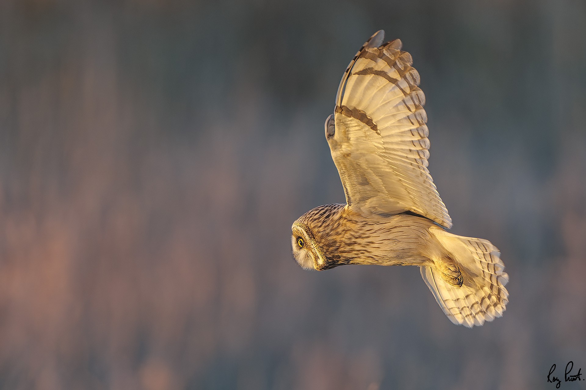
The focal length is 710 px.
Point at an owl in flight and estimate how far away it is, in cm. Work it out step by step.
Pixel: (394, 192)
Edge pixels: (347, 68), (455, 323)
Span in the image = √((455 − 347)² + (323 − 68)²) = 277 px
Real span ≈ 43.0 cm
Distance from the camera = focal length × real span / span in the image = 710 × 43.0 / 277 = 110.2 cm
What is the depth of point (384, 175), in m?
1.060
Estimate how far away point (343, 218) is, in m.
1.131
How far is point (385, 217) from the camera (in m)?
1.120
